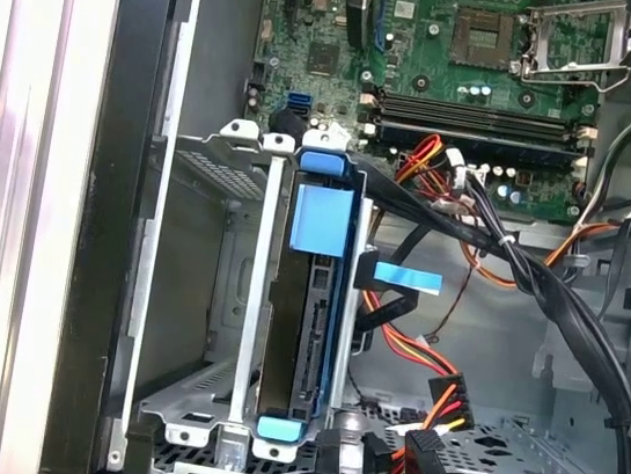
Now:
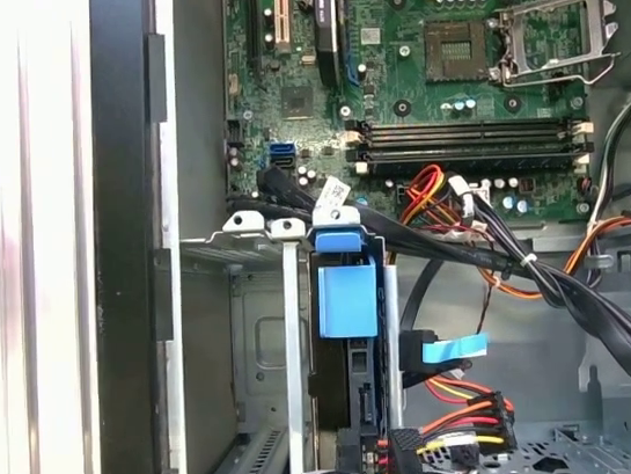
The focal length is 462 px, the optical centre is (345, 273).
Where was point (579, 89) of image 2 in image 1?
[593, 98]
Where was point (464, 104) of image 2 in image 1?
[480, 91]
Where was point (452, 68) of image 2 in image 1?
[475, 55]
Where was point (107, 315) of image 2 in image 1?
[98, 183]
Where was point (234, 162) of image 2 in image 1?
[252, 102]
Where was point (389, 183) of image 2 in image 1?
[393, 150]
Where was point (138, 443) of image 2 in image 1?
[103, 303]
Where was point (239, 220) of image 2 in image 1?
[236, 127]
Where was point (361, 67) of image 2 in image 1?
[389, 36]
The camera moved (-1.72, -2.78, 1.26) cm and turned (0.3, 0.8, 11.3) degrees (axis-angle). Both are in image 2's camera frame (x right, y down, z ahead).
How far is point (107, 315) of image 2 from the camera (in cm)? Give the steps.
In image 1: (98, 183)
Lens distortion: small
Corrected for the turn = (98, 183) rotated by (-0.3, -0.8, -11.3) degrees = (77, 236)
Shift in y = 236 - 315 = -79 px
Pixels from centre = 236 - 273 = -37 px
Depth = (focal length * move down - pixels from centre * move ahead) / shift = (462 * (-2.78) - (-37) * 1.26) / (-79) = (-1284.36 - (-46.62)) / (-79) = -1237.74 / (-79) = 15.7 cm
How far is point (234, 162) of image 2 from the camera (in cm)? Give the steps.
In image 1: (252, 102)
Lens distortion: small
Corrected for the turn = (252, 102) rotated by (-0.3, -0.8, -11.3) degrees = (214, 126)
Shift in y = 126 - 162 = -36 px
Pixels from centre = 126 - 273 = -147 px
Depth = (focal length * move down - pixels from centre * move ahead) / shift = (462 * (-2.78) - (-147) * 1.26) / (-36) = (-1284.36 - (-185.22)) / (-36) = -1099.14 / (-36) = 30.5 cm
